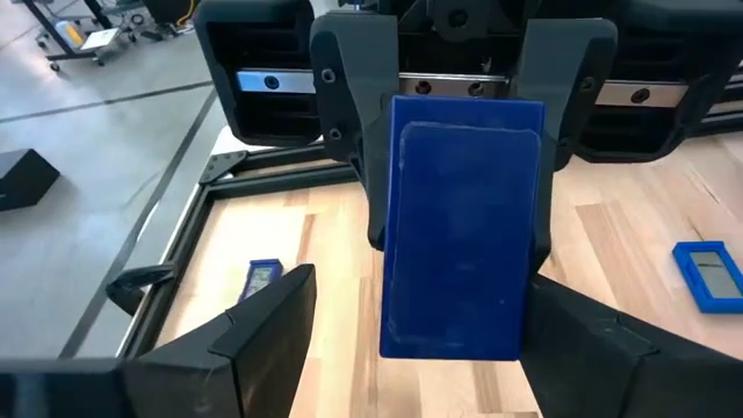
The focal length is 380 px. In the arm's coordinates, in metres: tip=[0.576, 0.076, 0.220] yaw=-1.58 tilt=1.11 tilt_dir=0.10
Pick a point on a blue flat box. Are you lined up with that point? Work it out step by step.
Blue flat box: pixel (462, 226)
Where the gripper would land if lowered vertically: (409, 277)
Error right in the picture: about 0.016 m
Error up in the picture: about -0.008 m (as if seen from straight overhead; perspective puts the point's pixel above the landing spot)
Picture right, in the arm's axes = (cos(yaw), sin(yaw)) = (cos(-1.58), sin(-1.58)) = (-0.009, -1.000)
Picture up, in the arm's axes = (-sin(yaw), cos(yaw)) = (1.000, -0.009)
Move = error right * picture right + error up * picture up = 0.016 * (-0.009, -1.000) + (-0.008) * (1.000, -0.009) = (-0.008, -0.016) m
New position = tip + move = (0.576, 0.076) + (-0.008, -0.016) = (0.568, 0.060) m
Length of the move = sqrt((-0.008)^2 + (-0.016)^2) = 0.018 m
Lined up (within 0.02 m)? 0.018 < 0.02, so yes
